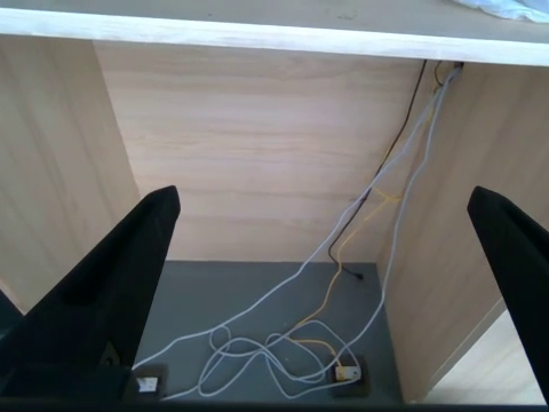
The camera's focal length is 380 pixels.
Input: If you measured from the camera, would point (x=323, y=211) or point (x=101, y=56) be closer?
Output: Point (x=101, y=56).
Input: Can you tell how far point (x=419, y=18) is from the camera? Round it.
Output: Roughly 28 centimeters.
Input: Which one is closer to the lens, point (x=30, y=56) or point (x=382, y=37), in this image?
Output: Point (x=382, y=37).
Input: Checking: how far is point (x=395, y=255) from my camera right now? Round it.
Output: Roughly 114 centimeters.
Input: 200 centimeters — is point (x=323, y=243) closer than that to the camera? Return a boolean.
Output: True
